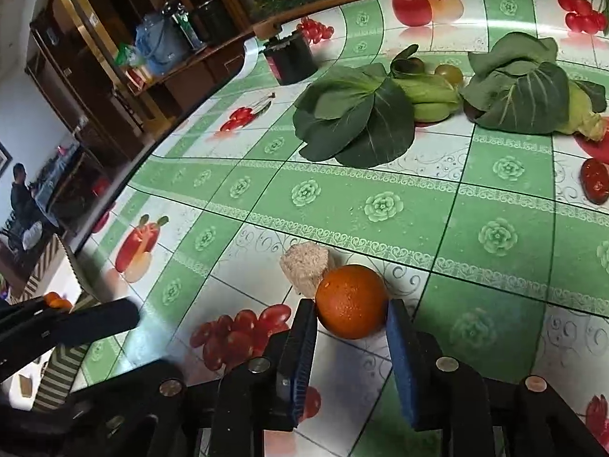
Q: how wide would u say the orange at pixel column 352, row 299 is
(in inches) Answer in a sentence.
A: I'd put it at 1.1 inches.
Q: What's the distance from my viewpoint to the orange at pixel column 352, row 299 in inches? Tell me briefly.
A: Roughly 4.4 inches.
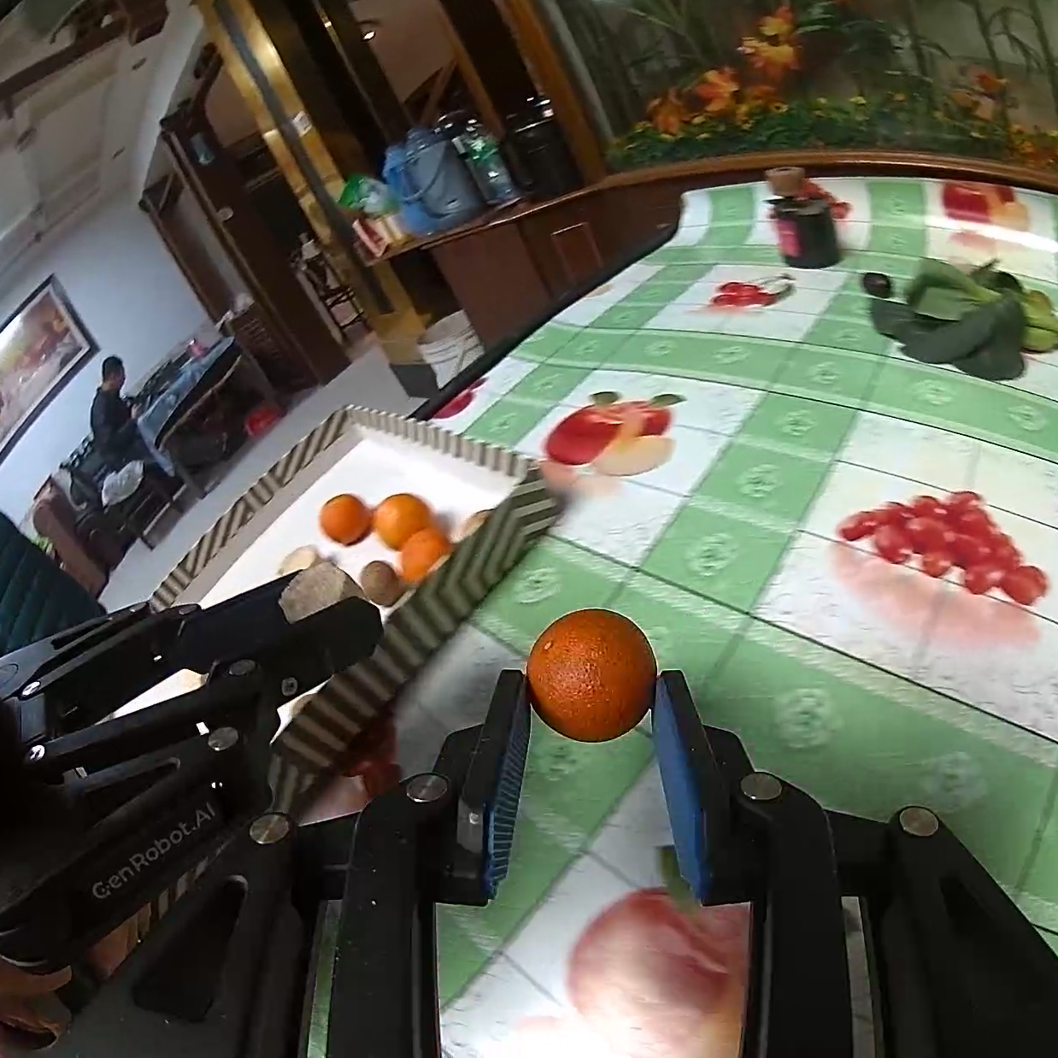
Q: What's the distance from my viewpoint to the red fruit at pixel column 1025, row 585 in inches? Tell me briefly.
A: Roughly 6.1 inches.
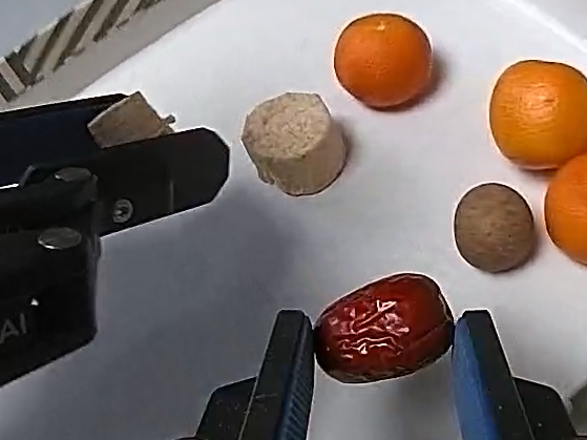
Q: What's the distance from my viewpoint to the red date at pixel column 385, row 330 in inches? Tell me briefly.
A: Roughly 4.6 inches.
